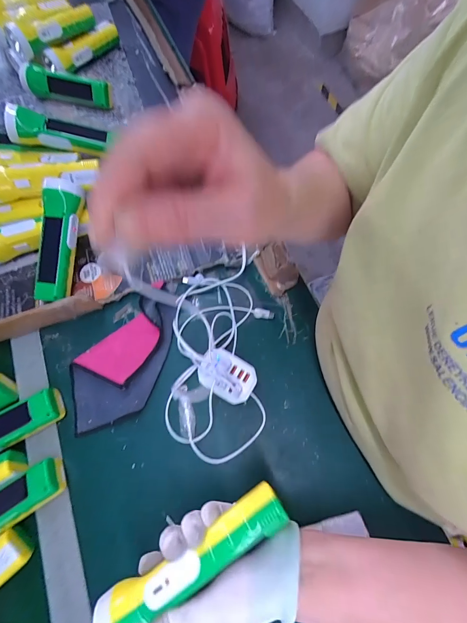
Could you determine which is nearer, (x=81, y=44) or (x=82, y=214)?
(x=82, y=214)

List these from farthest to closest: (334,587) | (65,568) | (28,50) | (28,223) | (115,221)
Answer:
(28,50) → (28,223) → (65,568) → (334,587) → (115,221)

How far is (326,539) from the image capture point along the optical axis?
257 mm

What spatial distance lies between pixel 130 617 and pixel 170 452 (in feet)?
0.52

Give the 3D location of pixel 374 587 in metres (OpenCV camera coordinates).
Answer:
(0.112, 0.220, 0.230)

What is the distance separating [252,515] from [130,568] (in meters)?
0.18

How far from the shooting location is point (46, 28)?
0.53m

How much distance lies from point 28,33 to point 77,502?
2.578ft

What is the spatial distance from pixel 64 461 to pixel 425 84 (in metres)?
0.51

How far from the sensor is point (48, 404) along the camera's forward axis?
36.3 cm

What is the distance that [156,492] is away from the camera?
351 millimetres

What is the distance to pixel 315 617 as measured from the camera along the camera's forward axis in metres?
0.23

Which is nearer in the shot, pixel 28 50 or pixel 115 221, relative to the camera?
pixel 115 221

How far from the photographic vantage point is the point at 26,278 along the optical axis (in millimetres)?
451

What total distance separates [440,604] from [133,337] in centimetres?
39.3

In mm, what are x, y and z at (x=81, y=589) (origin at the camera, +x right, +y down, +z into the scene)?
(-173, 316, 328)

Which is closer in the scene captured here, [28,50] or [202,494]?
[202,494]

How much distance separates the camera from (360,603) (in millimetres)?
226

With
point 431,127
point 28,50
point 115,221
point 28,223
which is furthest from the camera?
point 28,50

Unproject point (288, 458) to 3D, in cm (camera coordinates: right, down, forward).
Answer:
(6.9, 18.4, 36.3)

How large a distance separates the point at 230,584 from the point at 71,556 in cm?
23.6

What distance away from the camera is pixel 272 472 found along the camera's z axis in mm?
359

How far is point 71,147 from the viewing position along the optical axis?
485 millimetres
